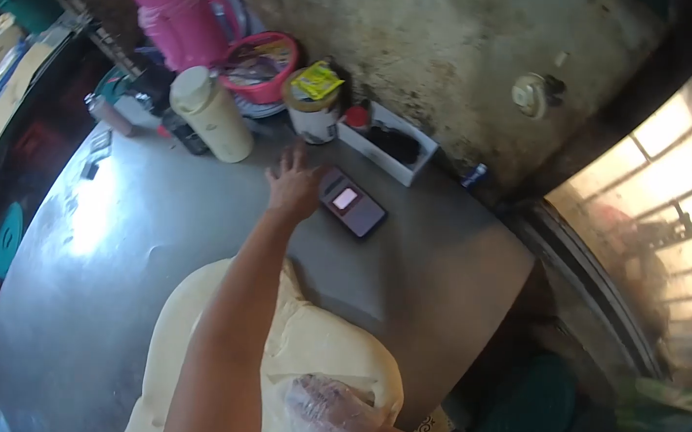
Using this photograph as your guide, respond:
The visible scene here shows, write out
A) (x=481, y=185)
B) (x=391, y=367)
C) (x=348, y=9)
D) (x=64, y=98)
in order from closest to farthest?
(x=348, y=9)
(x=391, y=367)
(x=481, y=185)
(x=64, y=98)

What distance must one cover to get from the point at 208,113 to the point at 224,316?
1.145 ft

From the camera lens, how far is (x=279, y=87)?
52.3 centimetres

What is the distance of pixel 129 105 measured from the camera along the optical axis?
2.071 feet

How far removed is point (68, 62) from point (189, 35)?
1.58 m

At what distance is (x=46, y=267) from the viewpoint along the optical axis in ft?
1.72

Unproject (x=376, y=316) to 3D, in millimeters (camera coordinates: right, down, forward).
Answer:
(56, 175, 505)

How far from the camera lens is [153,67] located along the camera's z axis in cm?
66.2

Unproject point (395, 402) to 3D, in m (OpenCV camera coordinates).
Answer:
(0.096, 0.312, 0.434)

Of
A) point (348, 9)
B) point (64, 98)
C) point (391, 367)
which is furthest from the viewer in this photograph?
point (64, 98)

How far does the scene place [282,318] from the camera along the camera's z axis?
0.49 m

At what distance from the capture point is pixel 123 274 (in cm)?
53.3

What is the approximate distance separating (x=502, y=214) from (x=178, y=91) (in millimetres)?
649

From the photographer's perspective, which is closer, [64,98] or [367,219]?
[367,219]

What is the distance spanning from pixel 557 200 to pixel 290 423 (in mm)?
630

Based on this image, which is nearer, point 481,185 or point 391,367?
point 391,367

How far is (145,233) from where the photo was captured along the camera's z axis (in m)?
0.56

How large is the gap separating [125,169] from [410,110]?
689 mm

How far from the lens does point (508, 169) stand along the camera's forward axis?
1.549ft

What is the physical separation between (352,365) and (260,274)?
24.5 centimetres

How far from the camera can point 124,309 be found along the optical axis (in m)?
0.51

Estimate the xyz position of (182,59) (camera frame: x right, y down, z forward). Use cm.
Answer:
(-31.8, -33.4, 48.8)

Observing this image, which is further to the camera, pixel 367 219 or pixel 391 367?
pixel 367 219
